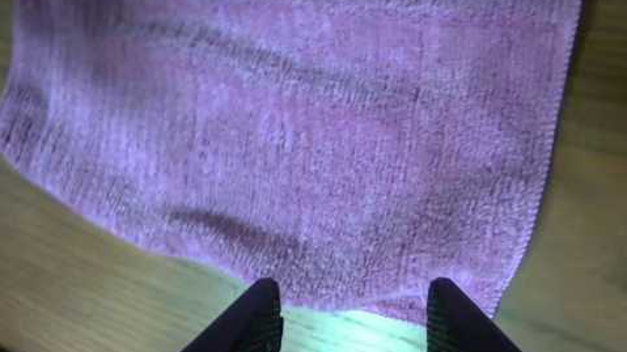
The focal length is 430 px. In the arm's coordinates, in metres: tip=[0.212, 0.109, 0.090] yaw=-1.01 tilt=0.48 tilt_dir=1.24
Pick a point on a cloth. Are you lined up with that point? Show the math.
Cloth: at (280, 100)
Going straight down, the gripper lands at: (422, 220)
Offset right in the image ≈ -0.070 m
Offset up in the image ≈ 0.054 m
Image right, in the arm's axes = (cos(yaw), sin(yaw)) = (cos(-1.01), sin(-1.01)) = (0.532, -0.847)
Image up, in the arm's axes = (-sin(yaw), cos(yaw)) = (0.847, 0.532)
Move = offset right × image right + offset up × image up = -0.070 × (0.532, -0.847) + 0.054 × (0.847, 0.532) = (0.008, 0.088) m
New position = tip + move = (0.212, 0.109) + (0.008, 0.088) = (0.220, 0.197) m
Length of the move = √(0.008² + 0.088²) = 0.088 m
Lined up (within 0.02 m)? 0.088 ≥ 0.02, so no
